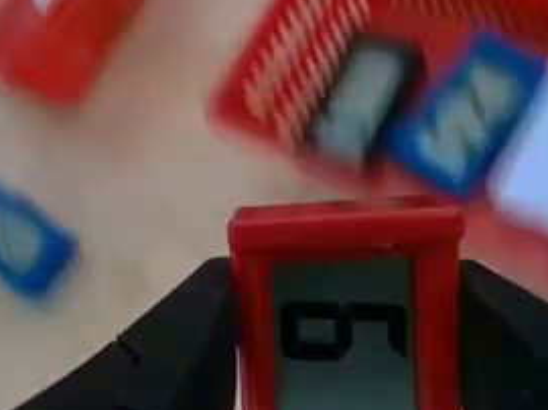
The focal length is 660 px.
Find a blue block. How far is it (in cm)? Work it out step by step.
Pixel: (451, 132)
Endpoints: (423, 182), (503, 42)
Size in the image = √((503 − 423)² + (182 − 42)²) = 161 px
Real size ≈ 6.5 cm
Depth = focal length × real size ÷ size in the image = 660 × 6.5 ÷ 161 = 26.6 cm
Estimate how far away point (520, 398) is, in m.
0.08
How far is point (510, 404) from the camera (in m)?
0.08
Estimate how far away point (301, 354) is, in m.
0.10
